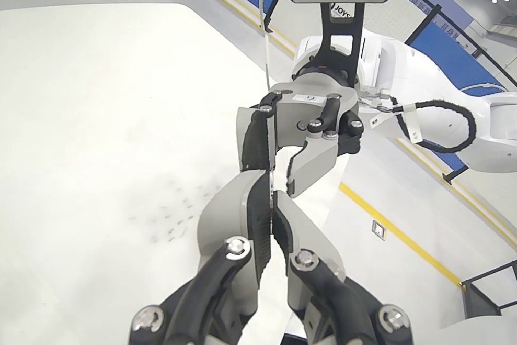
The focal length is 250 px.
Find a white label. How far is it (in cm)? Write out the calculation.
Location: (299, 96)
Endpoints: (292, 97), (325, 100)
Apparent size = √((325 − 292)² + (100 − 97)²) = 33 px
Physical size ≈ 2.5 cm
Depth = focal length × physical size ÷ apparent size = 250 × 2.5 ÷ 33 = 18.9 cm
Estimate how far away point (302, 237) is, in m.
0.101
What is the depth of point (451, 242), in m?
2.348
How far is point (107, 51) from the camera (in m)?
0.389
